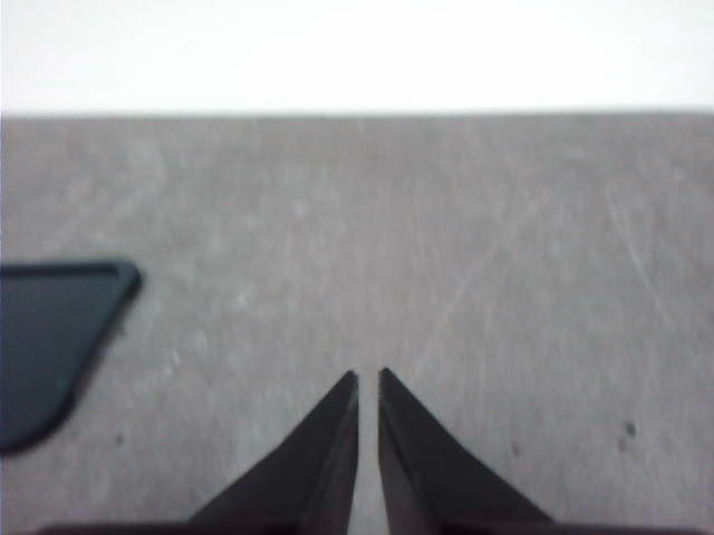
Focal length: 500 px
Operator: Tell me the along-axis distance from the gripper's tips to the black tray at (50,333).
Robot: The black tray at (50,333) is 17.2 cm ahead.
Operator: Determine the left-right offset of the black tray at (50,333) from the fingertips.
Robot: About 19.5 cm left, I think.
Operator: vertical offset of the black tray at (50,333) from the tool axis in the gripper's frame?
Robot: You'd move 8.0 cm down.
